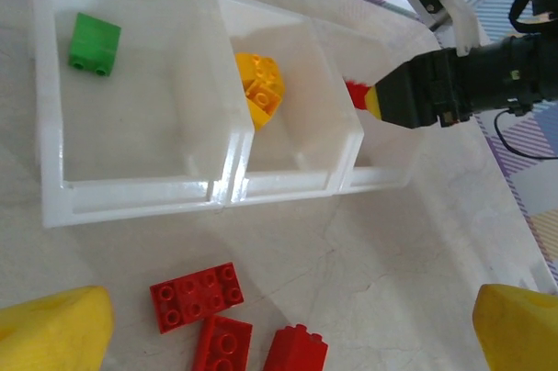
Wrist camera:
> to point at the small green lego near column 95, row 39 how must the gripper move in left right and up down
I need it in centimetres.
Move 15.2 centimetres left and 4.1 centimetres up to align with the small green lego near column 95, row 39.
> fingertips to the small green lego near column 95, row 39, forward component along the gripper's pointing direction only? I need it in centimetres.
22.8 centimetres ahead.
